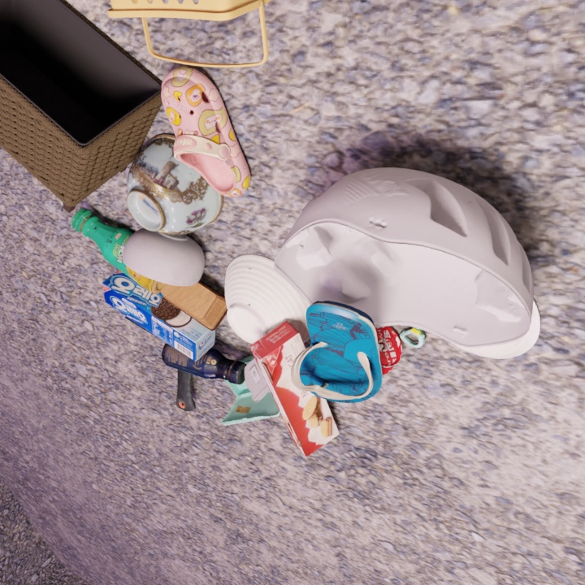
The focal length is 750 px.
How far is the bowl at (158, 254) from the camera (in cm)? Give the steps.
Opposite edges: (122, 251), (205, 264)
Actual span across the view ≈ 13.4 cm
Span in the image = √((205 − 122)² + (264 − 251)²) = 84 px
Depth = focal length × actual span ÷ span in the image = 750 × 13.4 ÷ 84 = 119.6 cm
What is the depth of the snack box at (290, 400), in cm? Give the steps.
Opposite edges: (269, 331), (324, 445)
Actual span across the view ≈ 20.2 cm
Span in the image = √((324 − 269)² + (445 − 331)²) = 127 px
Depth = focal length × actual span ÷ span in the image = 750 × 20.2 ÷ 127 = 119.3 cm
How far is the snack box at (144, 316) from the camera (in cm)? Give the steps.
Opposite edges: (104, 281), (211, 348)
Actual span across the view ≈ 22.7 cm
Span in the image = √((211 − 104)² + (348 − 281)²) = 126 px
Depth = focal length × actual span ÷ span in the image = 750 × 22.7 ÷ 126 = 135.1 cm
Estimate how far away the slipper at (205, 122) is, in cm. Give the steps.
Opposite edges: (175, 66), (226, 196)
Actual span across the view ≈ 19.1 cm
Span in the image = √((226 − 175)² + (196 − 66)²) = 140 px
Depth = focal length × actual span ÷ span in the image = 750 × 19.1 ÷ 140 = 102.3 cm
